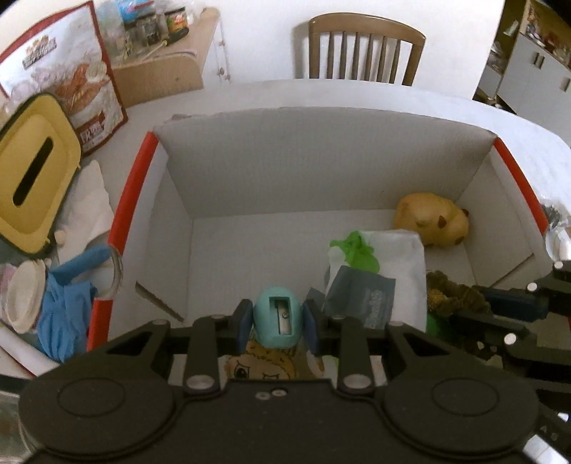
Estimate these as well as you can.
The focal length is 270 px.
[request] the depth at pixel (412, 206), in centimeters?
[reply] 19.8 centimeters.
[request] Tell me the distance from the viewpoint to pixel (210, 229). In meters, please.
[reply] 0.239 meters.
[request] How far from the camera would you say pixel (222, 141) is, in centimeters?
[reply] 17.6 centimeters.
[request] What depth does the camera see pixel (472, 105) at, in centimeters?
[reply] 38.3 centimeters.
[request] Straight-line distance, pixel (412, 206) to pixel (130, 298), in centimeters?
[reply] 20.9 centimeters.
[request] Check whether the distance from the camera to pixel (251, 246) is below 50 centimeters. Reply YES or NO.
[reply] YES.
